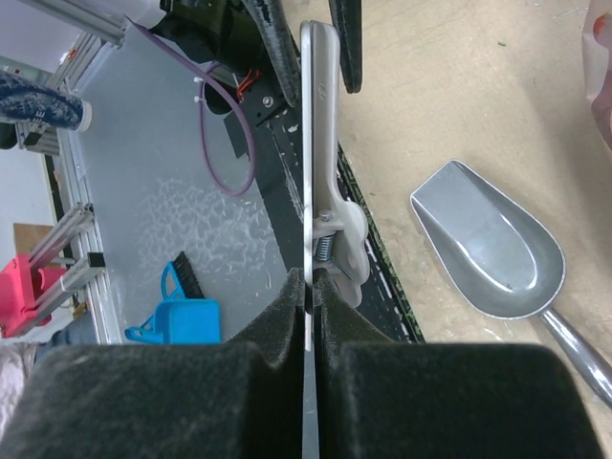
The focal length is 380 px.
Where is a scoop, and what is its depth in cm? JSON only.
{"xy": [504, 262], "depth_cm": 32.3}
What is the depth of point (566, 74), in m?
0.302
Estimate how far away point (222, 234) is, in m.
0.519
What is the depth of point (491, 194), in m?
0.314
